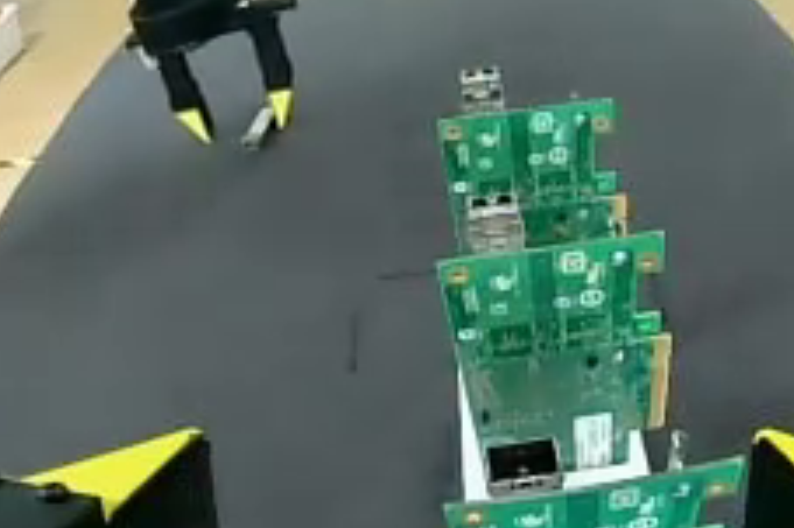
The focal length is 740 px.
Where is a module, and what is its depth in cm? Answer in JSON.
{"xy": [564, 365], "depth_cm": 23.4}
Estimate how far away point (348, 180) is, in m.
0.498
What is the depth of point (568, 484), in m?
0.278
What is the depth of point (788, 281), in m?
0.379
